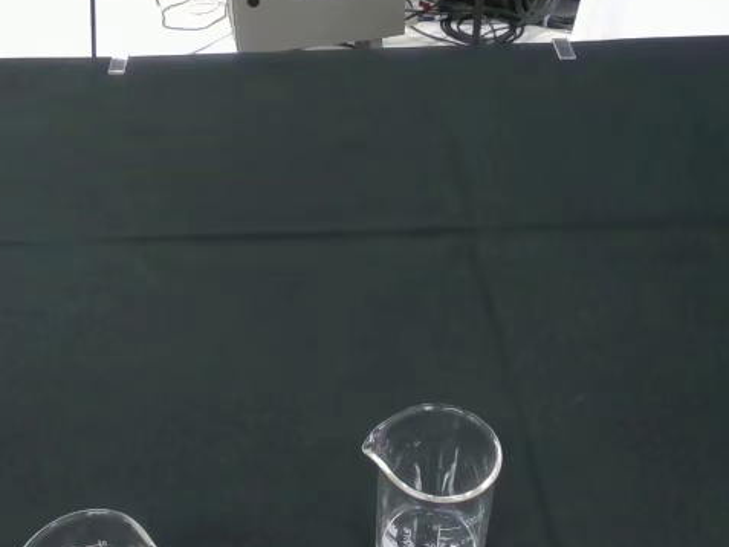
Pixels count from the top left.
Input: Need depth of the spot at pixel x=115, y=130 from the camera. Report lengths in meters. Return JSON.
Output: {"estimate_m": 0.925}
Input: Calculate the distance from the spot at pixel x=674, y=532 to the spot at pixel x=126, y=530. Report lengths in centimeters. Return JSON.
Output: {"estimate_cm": 33.2}
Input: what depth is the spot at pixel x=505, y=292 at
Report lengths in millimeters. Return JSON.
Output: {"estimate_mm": 752}
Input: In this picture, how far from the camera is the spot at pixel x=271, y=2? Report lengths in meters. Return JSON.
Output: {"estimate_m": 2.060}
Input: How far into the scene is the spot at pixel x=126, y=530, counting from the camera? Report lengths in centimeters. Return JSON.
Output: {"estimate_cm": 47.1}
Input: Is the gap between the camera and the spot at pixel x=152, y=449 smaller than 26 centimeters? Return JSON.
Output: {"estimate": false}
